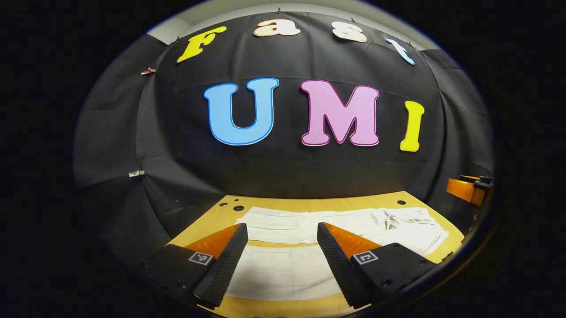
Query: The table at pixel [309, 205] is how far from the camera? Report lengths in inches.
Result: I'd estimate 25.1in.
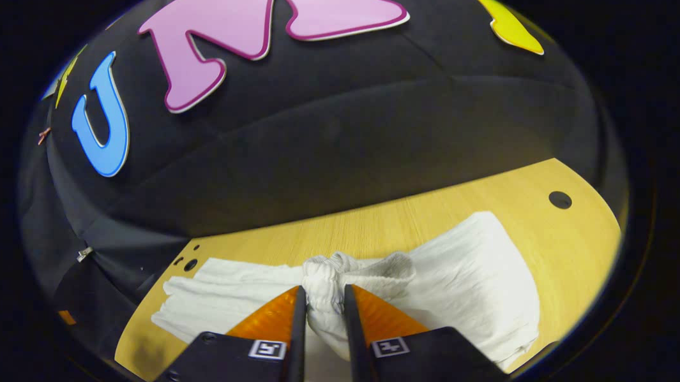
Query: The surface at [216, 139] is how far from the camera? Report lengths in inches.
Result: I'd estimate 14.3in.
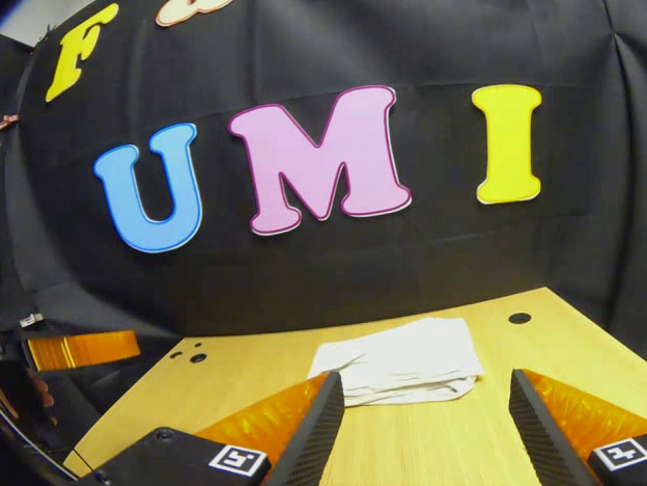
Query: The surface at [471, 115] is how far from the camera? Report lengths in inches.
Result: I'd estimate 22.2in.
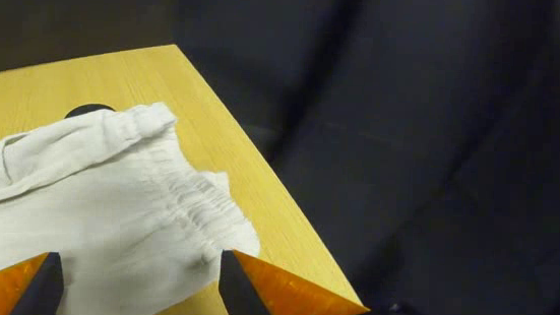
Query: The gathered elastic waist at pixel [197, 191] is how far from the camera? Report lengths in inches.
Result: I'd estimate 8.5in.
